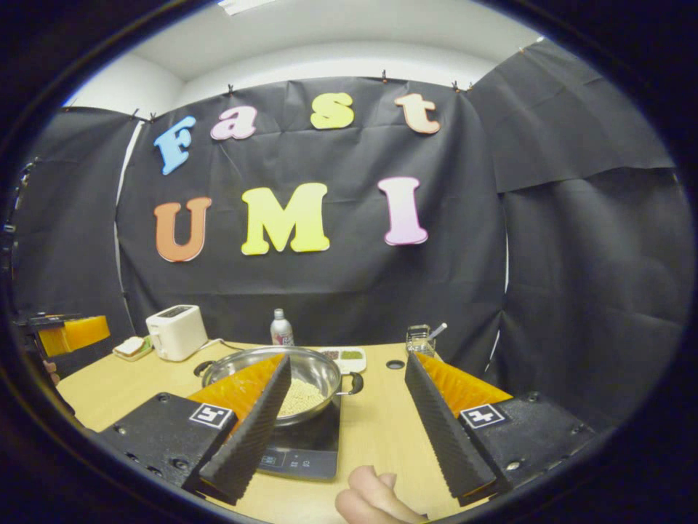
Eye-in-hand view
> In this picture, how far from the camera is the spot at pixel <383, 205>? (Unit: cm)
roughly 88.1 centimetres
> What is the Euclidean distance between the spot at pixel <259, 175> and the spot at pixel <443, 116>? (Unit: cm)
roughly 92.3 centimetres
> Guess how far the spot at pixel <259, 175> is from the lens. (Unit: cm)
roughly 89.3 centimetres
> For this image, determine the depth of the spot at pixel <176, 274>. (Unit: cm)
roughly 82.9 centimetres
